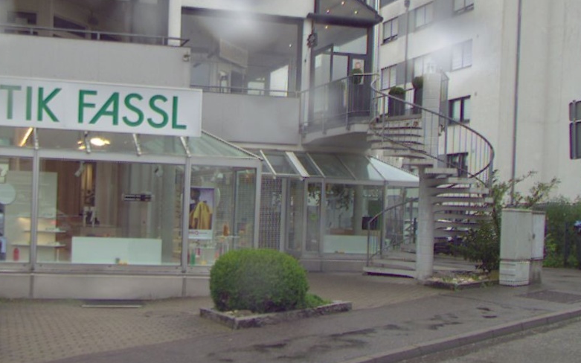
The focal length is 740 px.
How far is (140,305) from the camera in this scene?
466 inches

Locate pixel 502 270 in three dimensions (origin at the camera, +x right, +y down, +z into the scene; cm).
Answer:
(418, 175, 1617)

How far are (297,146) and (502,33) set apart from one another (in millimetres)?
21852

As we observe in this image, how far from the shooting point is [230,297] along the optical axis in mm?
9821

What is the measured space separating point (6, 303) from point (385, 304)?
5.85 meters

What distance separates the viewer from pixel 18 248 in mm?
12037

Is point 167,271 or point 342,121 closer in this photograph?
point 167,271

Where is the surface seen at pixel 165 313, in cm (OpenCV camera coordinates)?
(-177, 181, 1036)

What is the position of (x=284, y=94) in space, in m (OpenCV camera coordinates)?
(-0.21, -2.23, 20.35)

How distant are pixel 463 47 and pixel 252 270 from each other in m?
34.7

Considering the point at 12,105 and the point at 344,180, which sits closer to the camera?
the point at 12,105

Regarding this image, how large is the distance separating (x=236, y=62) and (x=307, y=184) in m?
4.33

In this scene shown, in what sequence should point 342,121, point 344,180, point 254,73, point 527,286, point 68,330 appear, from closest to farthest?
point 68,330 → point 527,286 → point 342,121 → point 344,180 → point 254,73

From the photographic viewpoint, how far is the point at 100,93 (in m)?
12.3

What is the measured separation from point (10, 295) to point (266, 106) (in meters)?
10.1

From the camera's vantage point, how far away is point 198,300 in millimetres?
12493

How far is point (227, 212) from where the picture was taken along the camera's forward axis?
16.5 meters

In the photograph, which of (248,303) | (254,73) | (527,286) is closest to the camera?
(248,303)

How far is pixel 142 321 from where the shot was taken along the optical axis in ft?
30.4

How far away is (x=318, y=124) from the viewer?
19869 mm

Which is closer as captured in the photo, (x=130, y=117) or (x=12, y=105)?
(x=12, y=105)

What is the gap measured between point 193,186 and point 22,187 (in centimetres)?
439

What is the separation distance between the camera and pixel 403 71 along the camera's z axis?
47087mm
